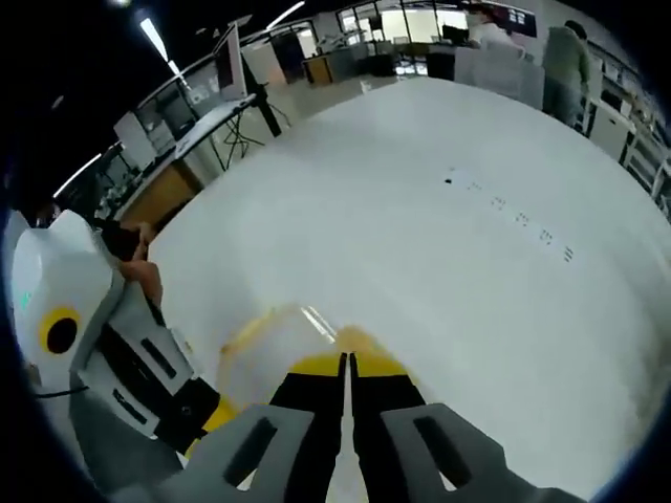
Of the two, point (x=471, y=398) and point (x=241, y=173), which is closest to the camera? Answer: That would be point (x=471, y=398).
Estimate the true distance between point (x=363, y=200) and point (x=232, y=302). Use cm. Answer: Straight line: 23.7 centimetres.
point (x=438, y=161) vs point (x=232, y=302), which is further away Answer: Point (x=438, y=161) is further.
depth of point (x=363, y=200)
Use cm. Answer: Approximately 31.8 centimetres.
